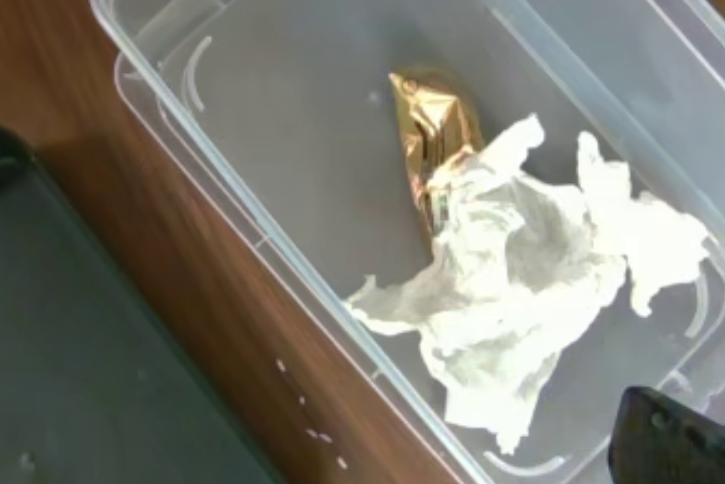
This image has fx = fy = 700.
Should the TCP slide left or right to align with the gold wrapper?
Right.
Compute the depth of the gold wrapper in camera coordinates.
33.1 centimeters.
